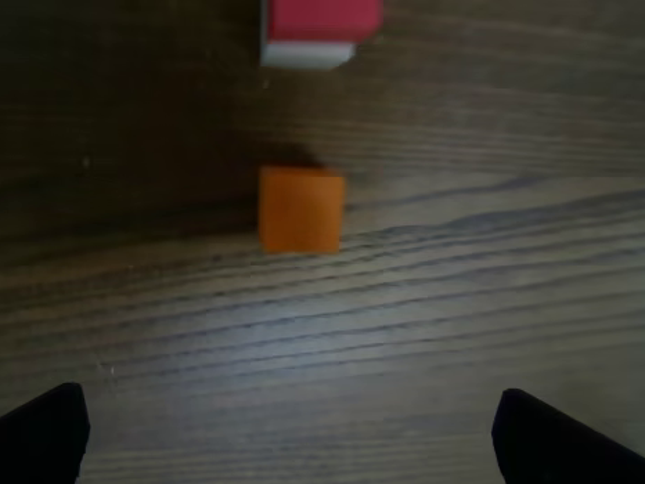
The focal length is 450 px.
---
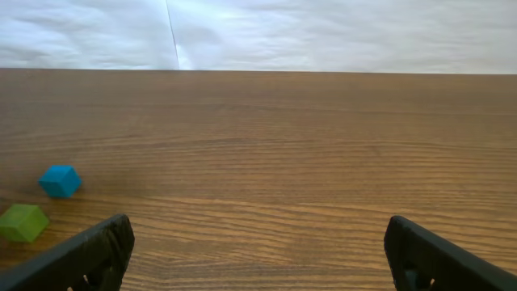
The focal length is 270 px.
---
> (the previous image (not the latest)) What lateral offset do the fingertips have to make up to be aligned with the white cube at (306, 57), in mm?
right by 1
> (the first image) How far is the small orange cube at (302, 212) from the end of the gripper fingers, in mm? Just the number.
68
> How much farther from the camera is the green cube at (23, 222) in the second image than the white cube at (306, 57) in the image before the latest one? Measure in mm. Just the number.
109
